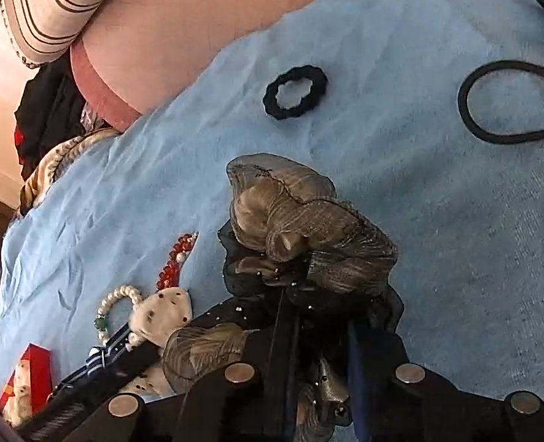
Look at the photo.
The point at 329,134 is at a depth of 0.246 m.
Relative to the camera, the point at 234,95 sits at a depth of 0.357 m.
In this photo, of the point at 295,327 and the point at 75,231, the one closer to the camera is the point at 295,327.
The distance between the lens and the point at 80,111 is 0.669 m.
The point at 120,204 sits 0.428 m from the camera.
In camera coordinates, the point at 250,0 has a depth of 0.417 m.
